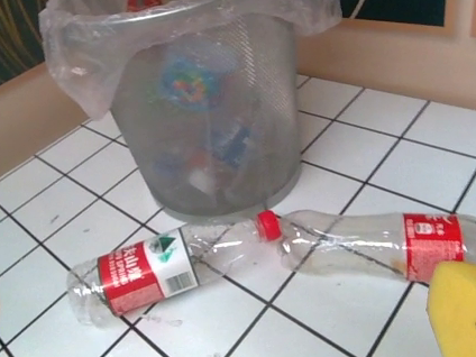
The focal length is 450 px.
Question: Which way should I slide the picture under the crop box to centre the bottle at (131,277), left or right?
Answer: right

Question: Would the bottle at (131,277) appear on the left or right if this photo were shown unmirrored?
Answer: left

